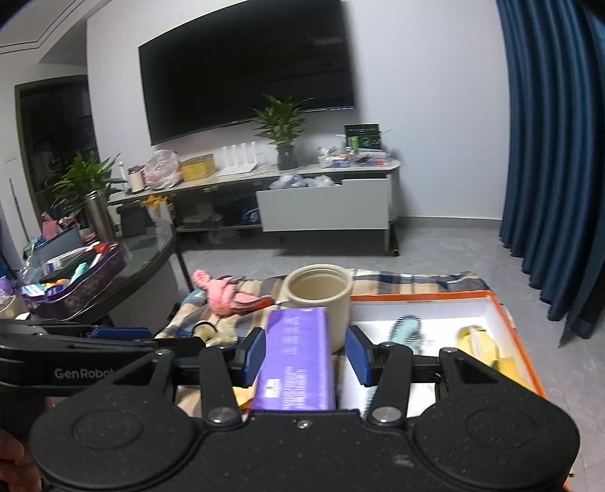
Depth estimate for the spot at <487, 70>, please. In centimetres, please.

roughly 106.0 centimetres

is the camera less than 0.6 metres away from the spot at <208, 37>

no

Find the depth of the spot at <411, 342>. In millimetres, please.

roughly 328 millimetres

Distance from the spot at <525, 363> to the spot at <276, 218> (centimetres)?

roughly 121.9 centimetres

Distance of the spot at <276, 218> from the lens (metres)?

roughly 1.341 metres

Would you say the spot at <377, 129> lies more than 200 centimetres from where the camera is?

no

